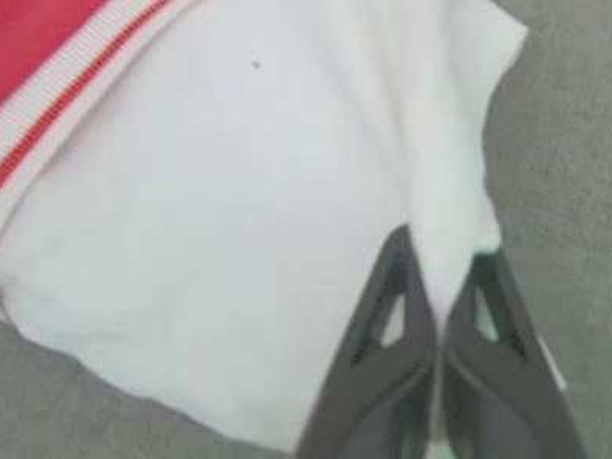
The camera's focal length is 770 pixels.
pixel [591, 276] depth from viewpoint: 17.2 cm
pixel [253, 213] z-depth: 14.0 cm
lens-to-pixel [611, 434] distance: 16.1 cm
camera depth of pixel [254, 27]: 15.5 cm
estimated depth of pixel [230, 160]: 14.4 cm
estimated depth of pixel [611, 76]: 18.9 cm
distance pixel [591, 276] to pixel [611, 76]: 5.5 cm
